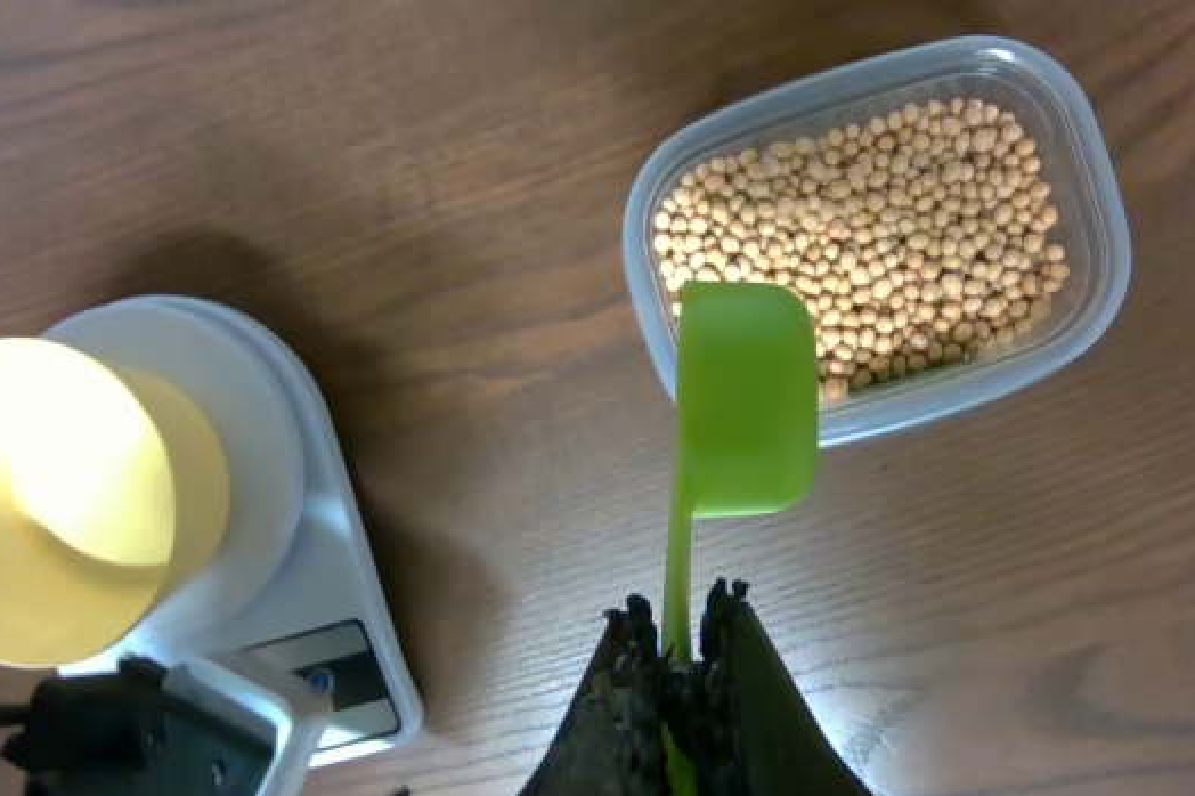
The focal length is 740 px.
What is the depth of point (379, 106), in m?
0.333
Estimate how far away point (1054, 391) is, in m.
0.311
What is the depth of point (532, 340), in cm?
33.0
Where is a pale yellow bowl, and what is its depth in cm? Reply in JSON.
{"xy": [83, 464], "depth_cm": 30.3}
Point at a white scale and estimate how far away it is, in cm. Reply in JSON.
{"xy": [281, 603], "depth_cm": 31.9}
